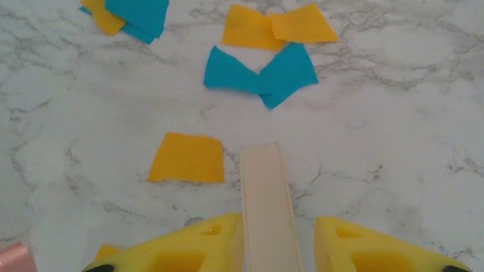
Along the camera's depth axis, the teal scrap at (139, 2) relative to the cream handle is farther.
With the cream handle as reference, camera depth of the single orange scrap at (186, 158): farther.
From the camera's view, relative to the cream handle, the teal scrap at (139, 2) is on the left.
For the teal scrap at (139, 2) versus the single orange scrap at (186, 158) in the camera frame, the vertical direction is up.
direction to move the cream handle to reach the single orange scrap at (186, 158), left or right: left
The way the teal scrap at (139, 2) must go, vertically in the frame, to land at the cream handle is down.
